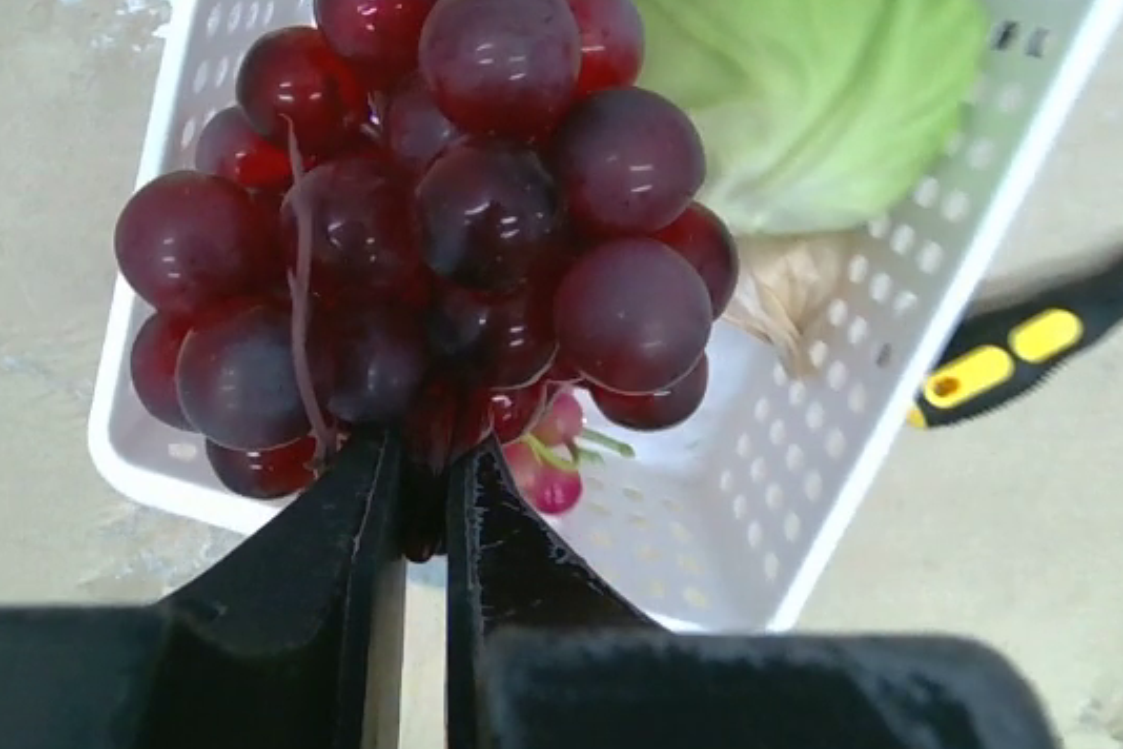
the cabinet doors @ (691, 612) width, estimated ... no cabinet doors in this image
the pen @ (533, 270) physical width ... pen not found
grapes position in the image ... (440, 215)
